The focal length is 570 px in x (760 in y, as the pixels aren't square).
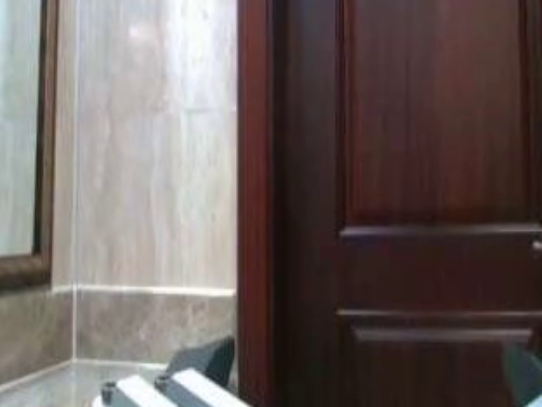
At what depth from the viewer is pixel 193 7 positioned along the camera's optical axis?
1238 millimetres

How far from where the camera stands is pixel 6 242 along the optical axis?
52.05 inches

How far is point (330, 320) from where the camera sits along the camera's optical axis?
121.9 cm

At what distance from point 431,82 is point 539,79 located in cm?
22.6

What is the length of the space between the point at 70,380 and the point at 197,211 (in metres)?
0.334

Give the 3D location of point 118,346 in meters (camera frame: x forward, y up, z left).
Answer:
(1.223, -0.220, 0.307)

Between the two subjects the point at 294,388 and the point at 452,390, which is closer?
the point at 452,390

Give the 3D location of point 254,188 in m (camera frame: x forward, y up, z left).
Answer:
(1.159, 0.024, 0.028)

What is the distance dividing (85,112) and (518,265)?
96.5 centimetres

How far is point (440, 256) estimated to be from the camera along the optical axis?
3.811 feet

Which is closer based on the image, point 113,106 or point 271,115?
point 271,115

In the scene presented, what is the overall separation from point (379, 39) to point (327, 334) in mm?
499

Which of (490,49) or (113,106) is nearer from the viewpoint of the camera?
(490,49)

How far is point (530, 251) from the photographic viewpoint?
111.0 centimetres

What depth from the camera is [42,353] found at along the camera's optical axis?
116.4cm

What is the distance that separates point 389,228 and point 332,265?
13.8 centimetres

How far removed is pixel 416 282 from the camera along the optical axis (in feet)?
3.853

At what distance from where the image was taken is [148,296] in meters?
1.215

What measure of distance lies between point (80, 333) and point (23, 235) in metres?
0.196

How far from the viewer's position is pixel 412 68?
3.918ft

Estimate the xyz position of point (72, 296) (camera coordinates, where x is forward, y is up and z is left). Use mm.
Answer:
(1254, -144, 411)
